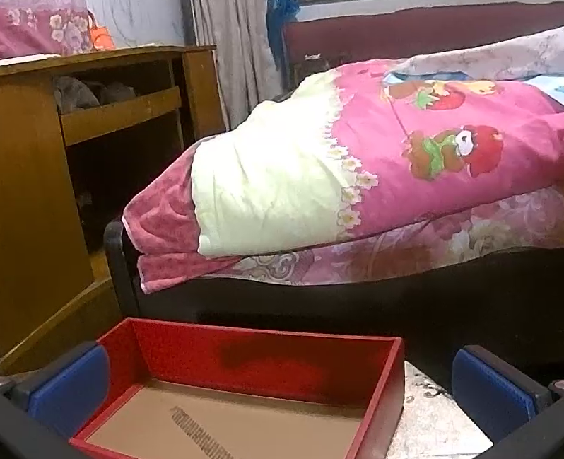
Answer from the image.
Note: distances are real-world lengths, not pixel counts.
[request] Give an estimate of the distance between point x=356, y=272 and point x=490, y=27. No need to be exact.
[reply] 2.48 meters
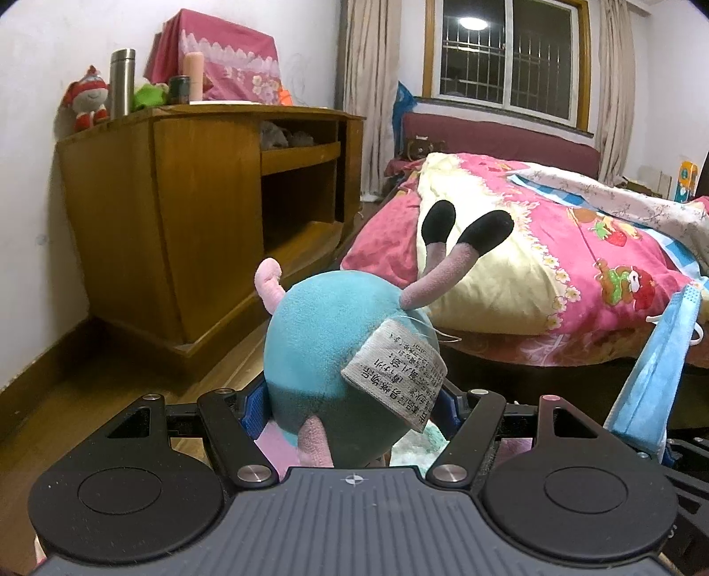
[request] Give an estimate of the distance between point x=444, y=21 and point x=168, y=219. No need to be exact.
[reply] 3.02 meters
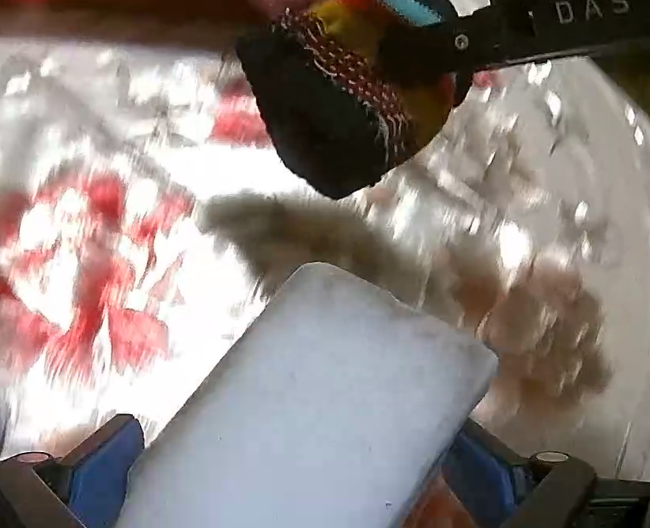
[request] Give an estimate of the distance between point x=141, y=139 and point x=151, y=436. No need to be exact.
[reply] 0.14 meters
